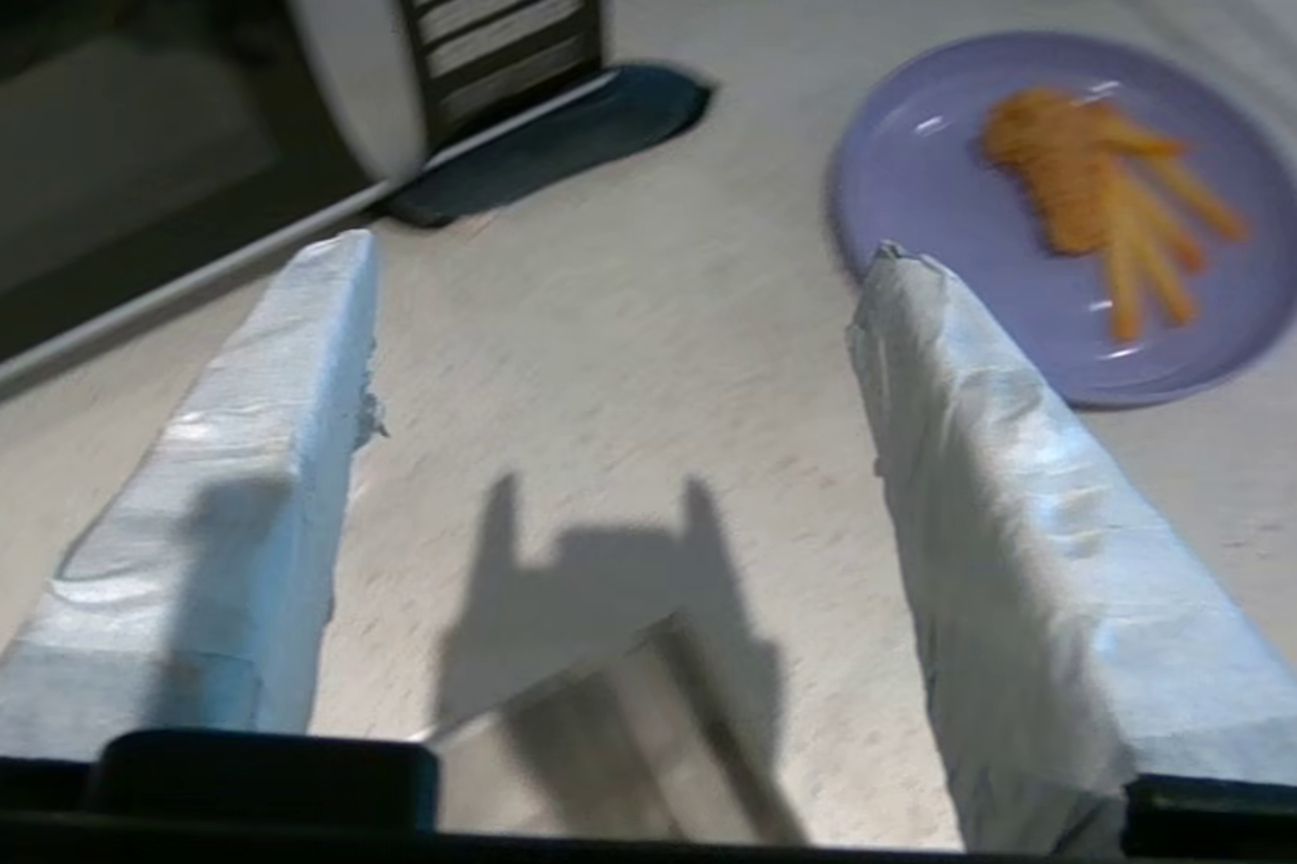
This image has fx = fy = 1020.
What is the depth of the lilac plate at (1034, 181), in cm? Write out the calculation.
True size ≈ 19.5 cm
Endpoints: (877, 88), (1284, 330)
Apparent size = √((1284 − 877)² + (330 − 88)²) = 474 px
Distance = focal length × true size ÷ apparent size = 1020 × 19.5 ÷ 474 = 42.0 cm
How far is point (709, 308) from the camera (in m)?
0.446
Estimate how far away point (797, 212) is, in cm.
46.6
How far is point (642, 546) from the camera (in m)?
0.398
